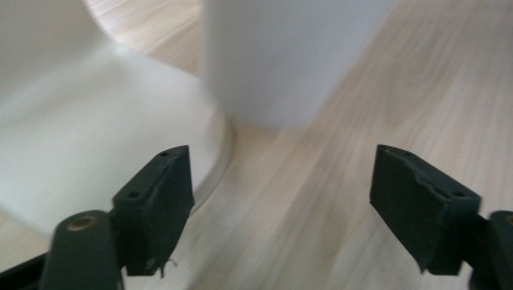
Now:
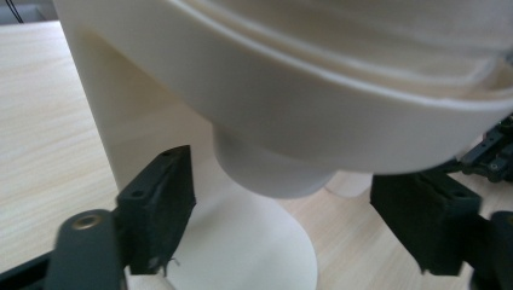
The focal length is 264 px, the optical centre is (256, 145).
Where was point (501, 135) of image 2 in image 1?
out of view
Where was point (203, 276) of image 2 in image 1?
[43, 173]
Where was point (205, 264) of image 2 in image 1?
[45, 158]
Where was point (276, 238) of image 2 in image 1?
[158, 104]
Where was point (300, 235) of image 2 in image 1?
[196, 92]
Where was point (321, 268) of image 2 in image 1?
[235, 128]
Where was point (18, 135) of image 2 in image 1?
out of view
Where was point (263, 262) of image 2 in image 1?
[138, 136]
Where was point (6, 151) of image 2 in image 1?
out of view
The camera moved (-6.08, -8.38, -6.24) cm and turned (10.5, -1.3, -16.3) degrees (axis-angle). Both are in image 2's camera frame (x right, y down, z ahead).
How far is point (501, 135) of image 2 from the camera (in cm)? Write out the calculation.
Same point in image 1: out of view, so can't triangulate
Depth ≈ 26.1 cm
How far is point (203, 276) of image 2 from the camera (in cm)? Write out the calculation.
Same point in image 1: (43, 173)
Lens distortion: small
Corrected for the turn = (43, 173) rotated by (-10.5, 1.3, 16.3) degrees = (43, 161)
Parallax in x = 43 - 203 = -160 px
Pixels from centre = 43 - 256 = -213 px
Depth = (focal length * move right - pixels from centre * move ahead) / parallax = (264 * (-6.08) - (-213) * (-6.24)) / (-160) = (-1605.12 - 1329.12) / (-160) = -2934.24 / (-160) = 18.3 cm
